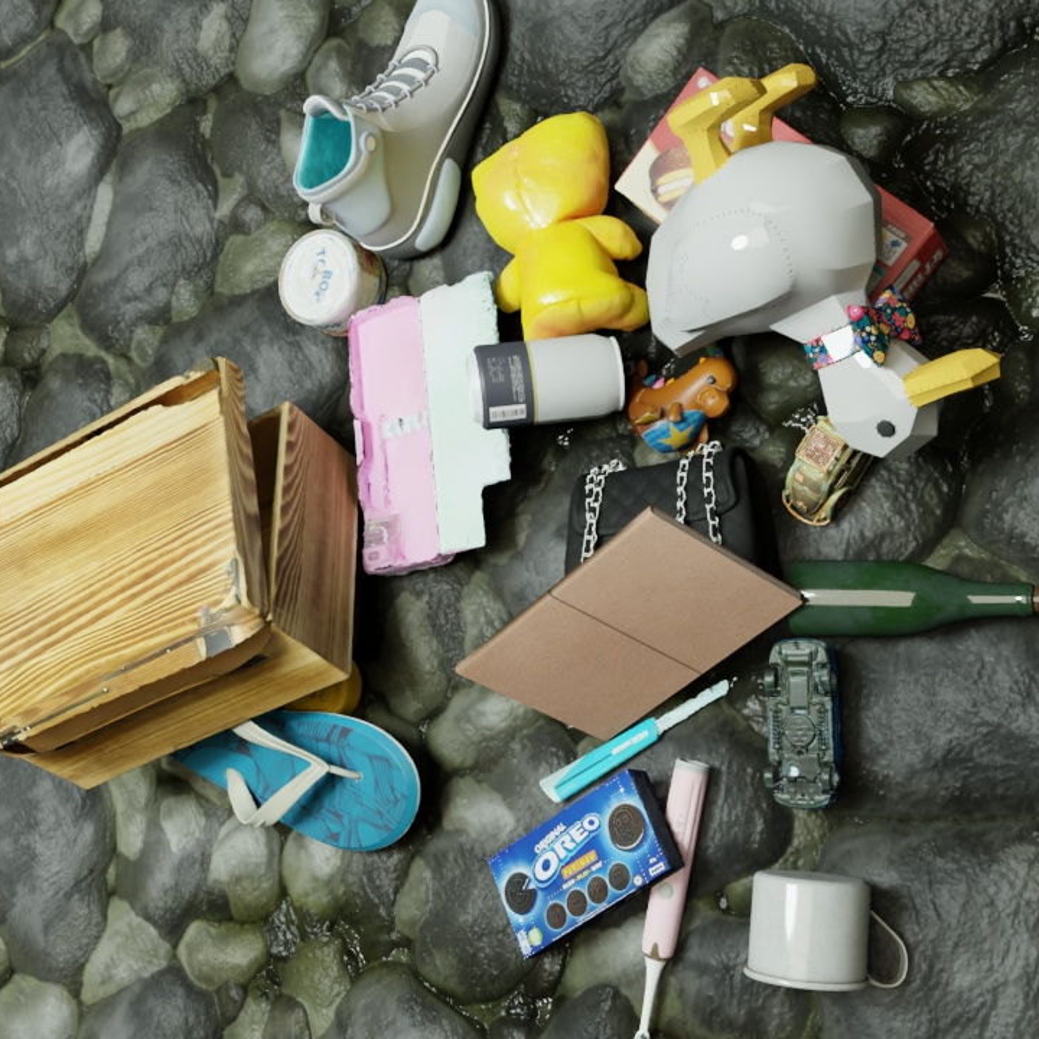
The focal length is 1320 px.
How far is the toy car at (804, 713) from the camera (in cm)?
93.9
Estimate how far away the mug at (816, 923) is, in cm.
90.1
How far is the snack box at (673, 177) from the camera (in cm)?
99.6
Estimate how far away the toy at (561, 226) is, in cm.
105.7
